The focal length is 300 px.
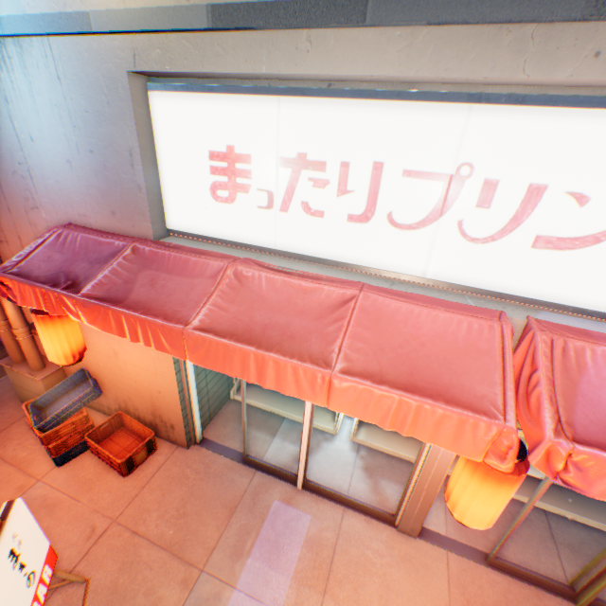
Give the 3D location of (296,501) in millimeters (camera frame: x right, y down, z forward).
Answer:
(-96, 3084, 4711)

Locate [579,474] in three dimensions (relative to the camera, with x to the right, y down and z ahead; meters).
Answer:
(1.71, 1.07, 1.88)

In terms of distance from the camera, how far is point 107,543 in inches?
160

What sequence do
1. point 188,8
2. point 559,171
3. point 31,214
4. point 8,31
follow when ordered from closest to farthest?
point 559,171
point 188,8
point 8,31
point 31,214

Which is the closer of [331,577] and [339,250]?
[339,250]

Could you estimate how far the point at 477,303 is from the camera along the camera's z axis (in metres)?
2.74

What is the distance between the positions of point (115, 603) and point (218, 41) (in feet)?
19.5

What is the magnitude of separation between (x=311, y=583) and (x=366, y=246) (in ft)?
13.9

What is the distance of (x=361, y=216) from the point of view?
286cm

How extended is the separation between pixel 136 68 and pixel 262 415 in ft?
18.3

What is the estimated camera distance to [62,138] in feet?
11.2

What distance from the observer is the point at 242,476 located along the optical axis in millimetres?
4992

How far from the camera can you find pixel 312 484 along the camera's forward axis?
484 cm

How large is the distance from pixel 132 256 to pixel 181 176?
1035 millimetres

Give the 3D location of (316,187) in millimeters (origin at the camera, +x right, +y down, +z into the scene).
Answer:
(131, -1098, 2891)

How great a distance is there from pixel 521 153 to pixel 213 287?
9.08 feet

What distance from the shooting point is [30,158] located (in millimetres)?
3727

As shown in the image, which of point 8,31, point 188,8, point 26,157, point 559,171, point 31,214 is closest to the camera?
point 559,171

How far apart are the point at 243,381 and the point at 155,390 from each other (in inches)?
65.4

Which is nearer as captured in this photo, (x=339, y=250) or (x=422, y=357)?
(x=422, y=357)

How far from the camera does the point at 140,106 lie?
3.03 metres

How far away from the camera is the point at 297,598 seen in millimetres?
3711

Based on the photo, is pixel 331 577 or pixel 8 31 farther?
pixel 331 577
